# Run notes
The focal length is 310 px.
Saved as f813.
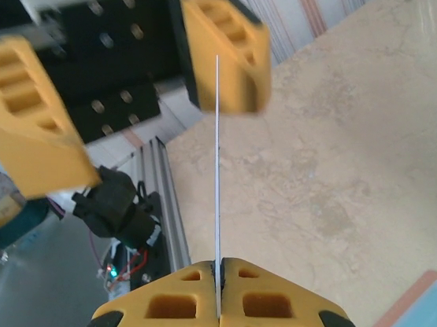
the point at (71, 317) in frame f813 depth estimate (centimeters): 51.2
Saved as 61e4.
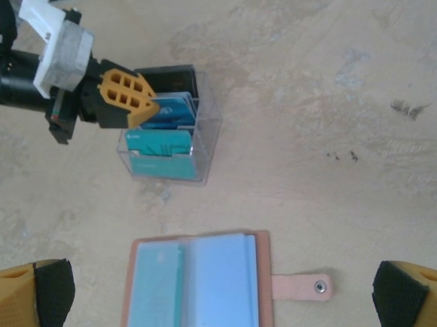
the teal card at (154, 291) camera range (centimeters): 32.1
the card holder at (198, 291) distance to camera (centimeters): 30.4
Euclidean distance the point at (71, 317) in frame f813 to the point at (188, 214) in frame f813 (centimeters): 25.9
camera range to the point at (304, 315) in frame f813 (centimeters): 6.2
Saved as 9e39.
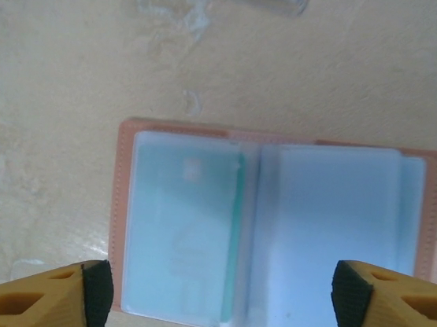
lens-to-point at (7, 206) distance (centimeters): 18.3
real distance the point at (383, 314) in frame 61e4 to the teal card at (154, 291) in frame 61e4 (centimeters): 27.3
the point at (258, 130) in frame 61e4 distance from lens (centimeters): 37.2
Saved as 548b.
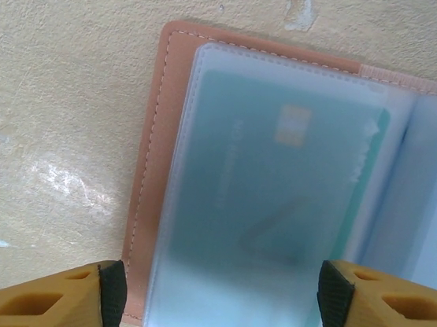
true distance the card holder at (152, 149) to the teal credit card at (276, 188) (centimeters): 4.1
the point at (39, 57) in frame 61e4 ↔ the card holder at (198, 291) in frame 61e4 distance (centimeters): 27.4
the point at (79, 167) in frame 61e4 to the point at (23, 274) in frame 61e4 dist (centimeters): 40.1
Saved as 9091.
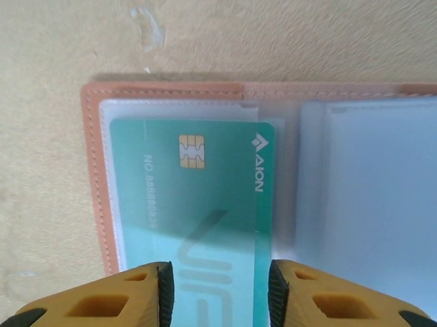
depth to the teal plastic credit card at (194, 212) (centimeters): 10.6
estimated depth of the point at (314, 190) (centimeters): 9.2
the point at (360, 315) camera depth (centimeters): 6.8
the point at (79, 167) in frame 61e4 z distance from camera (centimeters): 45.0
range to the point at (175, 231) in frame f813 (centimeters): 51.0
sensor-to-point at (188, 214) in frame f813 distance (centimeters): 52.5
